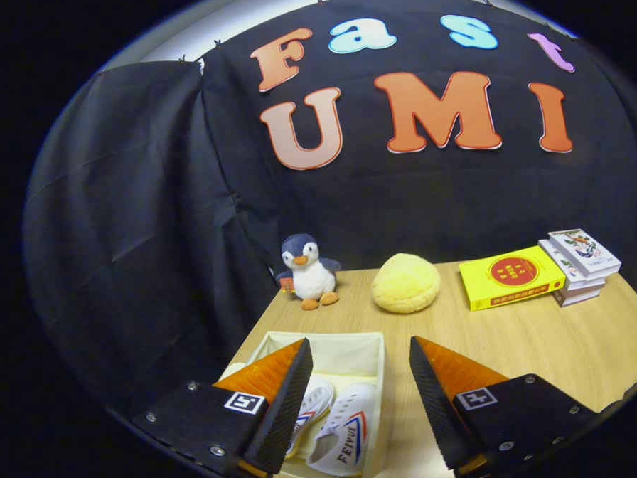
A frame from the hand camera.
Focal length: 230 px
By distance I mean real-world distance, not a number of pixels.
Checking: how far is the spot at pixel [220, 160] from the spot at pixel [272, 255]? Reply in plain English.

About 531 millimeters, straight-line.

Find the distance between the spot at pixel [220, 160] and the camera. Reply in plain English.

The camera is 886 millimeters from the spot at pixel [220, 160].

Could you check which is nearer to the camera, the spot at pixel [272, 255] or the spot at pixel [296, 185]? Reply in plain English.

Should be the spot at pixel [296, 185].

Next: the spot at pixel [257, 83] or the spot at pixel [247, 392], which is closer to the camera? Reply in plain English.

the spot at pixel [247, 392]

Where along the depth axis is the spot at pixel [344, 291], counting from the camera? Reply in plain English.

Roughly 653 millimeters.

